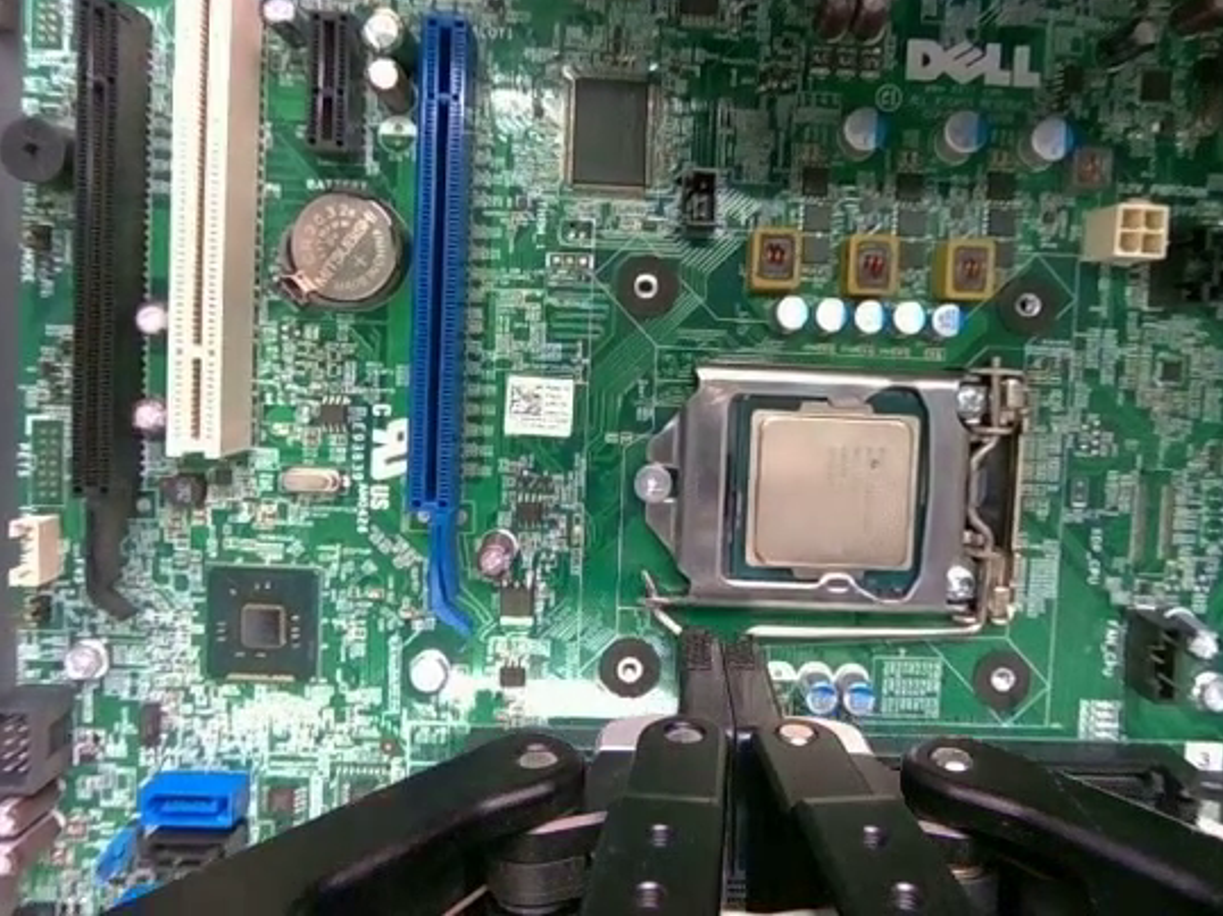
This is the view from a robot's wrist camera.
If you had to point to where the processor socket isn't, would you point right or left of centre?
left
Would a gripper entering from the left border of the photo reach the processor socket sooner than one entering from the right border?
no
